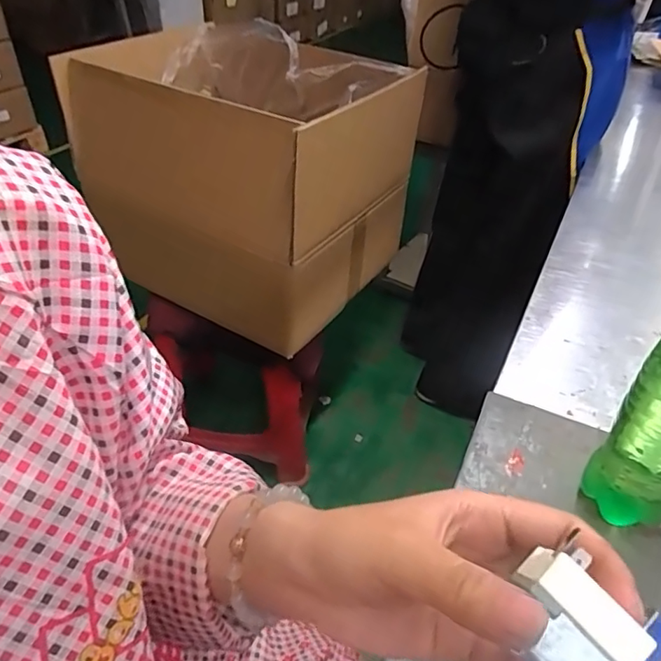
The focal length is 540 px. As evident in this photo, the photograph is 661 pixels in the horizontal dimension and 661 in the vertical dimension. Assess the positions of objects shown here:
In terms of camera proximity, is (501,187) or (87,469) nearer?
(87,469)

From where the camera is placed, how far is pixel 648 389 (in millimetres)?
354

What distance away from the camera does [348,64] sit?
95.7cm

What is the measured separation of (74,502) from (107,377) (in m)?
0.057

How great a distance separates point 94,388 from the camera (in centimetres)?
25.8

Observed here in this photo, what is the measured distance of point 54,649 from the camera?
0.229m

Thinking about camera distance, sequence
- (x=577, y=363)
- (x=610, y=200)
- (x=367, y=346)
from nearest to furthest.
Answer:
(x=577, y=363) < (x=610, y=200) < (x=367, y=346)

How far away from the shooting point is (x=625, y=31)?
36.73 inches

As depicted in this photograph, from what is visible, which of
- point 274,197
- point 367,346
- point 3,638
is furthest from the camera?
point 367,346

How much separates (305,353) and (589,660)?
107.8 cm

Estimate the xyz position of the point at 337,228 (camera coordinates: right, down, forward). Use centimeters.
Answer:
(1.2, -16.3, 87.1)

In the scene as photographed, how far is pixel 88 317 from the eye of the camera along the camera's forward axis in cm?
24.6

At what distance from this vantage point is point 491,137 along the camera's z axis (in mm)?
1145

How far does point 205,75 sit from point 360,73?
12.88 inches

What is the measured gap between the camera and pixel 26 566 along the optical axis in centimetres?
21.9

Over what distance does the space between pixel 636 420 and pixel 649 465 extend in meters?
0.033

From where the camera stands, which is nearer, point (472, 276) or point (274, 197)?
point (274, 197)

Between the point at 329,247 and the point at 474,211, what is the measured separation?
54.0cm

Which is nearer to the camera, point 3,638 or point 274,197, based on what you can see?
point 3,638

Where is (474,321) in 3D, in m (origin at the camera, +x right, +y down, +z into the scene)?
(0.372, -0.024, 1.406)

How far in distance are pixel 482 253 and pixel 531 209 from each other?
190 millimetres

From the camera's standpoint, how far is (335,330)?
5.339ft

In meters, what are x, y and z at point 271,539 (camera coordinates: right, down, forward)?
(-0.027, 0.094, 0.245)
